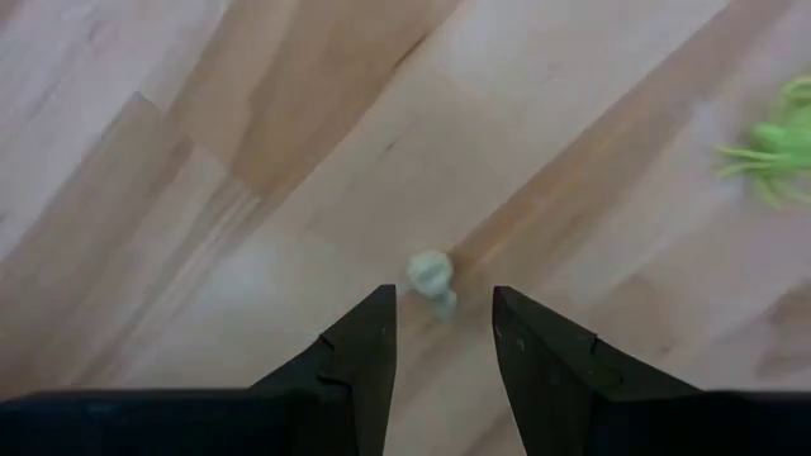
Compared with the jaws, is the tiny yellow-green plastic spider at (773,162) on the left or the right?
Hmm, right.
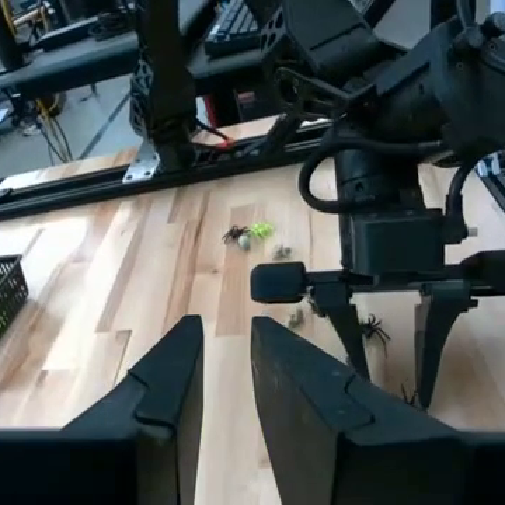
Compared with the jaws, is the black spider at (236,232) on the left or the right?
Hmm, right.
